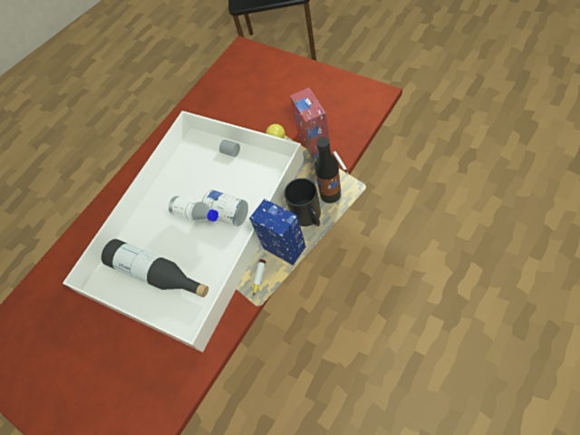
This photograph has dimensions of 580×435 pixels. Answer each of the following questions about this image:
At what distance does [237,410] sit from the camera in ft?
6.205

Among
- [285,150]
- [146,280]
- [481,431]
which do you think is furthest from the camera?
[481,431]

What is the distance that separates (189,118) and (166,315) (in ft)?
1.993

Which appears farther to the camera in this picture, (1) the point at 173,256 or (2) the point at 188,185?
(2) the point at 188,185

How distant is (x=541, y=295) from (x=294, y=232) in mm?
1356

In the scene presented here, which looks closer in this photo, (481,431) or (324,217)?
(324,217)

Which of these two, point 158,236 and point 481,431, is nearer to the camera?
point 158,236

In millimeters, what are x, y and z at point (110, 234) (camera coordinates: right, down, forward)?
(-497, 46, 1282)

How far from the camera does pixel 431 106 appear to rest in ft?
8.188

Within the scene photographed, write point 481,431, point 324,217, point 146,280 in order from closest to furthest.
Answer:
point 146,280
point 324,217
point 481,431

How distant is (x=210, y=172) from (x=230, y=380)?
100.3 cm

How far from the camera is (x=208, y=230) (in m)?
1.277

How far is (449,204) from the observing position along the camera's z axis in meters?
2.196

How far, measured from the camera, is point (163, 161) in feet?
4.594

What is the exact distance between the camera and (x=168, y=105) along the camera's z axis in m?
2.804

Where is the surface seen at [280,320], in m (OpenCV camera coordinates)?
(-0.042, 0.454, 2.047)

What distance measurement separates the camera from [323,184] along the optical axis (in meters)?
1.185

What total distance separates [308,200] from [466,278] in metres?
1.072

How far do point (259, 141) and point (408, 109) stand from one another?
140.9 centimetres

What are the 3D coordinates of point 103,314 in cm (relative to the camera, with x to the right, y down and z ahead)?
(-48.4, 25.3, 120.5)

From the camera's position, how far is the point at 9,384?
45.34 inches

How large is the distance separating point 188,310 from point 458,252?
4.453 feet

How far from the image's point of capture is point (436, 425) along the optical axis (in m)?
1.755
